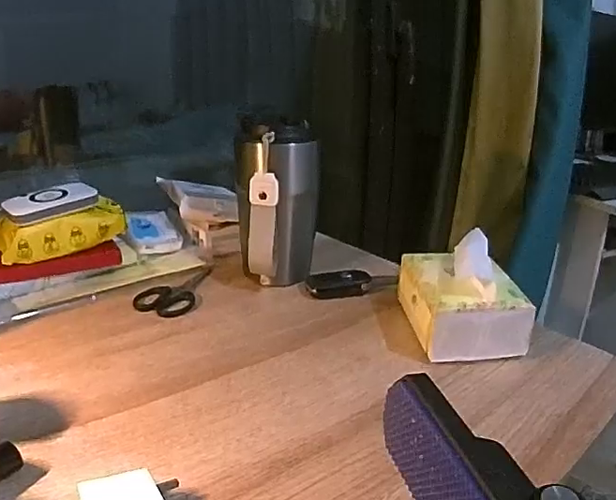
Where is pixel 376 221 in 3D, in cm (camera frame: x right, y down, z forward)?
(14.8, -6.0, 123.7)

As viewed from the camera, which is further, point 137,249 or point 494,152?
point 494,152

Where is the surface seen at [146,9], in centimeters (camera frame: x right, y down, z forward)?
(-22.9, -36.0, 78.5)

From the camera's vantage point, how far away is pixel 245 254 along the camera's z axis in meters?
0.594

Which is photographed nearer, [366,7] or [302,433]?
[302,433]

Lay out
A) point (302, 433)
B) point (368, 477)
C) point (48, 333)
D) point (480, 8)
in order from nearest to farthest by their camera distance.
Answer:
point (368, 477) < point (302, 433) < point (48, 333) < point (480, 8)

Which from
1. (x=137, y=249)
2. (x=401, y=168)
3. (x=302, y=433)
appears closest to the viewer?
(x=302, y=433)

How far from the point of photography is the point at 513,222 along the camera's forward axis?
42.58 inches

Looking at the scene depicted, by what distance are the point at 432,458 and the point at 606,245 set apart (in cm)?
117.9

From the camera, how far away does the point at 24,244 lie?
1.709ft

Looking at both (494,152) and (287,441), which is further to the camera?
(494,152)

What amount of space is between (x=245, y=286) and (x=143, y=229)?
146mm

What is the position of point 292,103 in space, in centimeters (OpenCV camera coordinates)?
(-2.6, -28.4, 110.3)

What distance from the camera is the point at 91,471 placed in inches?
12.73

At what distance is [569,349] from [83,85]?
0.683 metres

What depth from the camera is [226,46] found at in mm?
931

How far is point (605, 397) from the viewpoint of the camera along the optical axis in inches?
16.11

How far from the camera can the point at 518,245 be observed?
1045mm

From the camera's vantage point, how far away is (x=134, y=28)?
2.551 ft

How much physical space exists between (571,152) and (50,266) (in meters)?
0.915

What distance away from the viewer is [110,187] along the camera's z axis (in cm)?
81.6

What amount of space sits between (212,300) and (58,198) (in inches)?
7.49

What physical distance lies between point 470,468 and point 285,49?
1.049 m
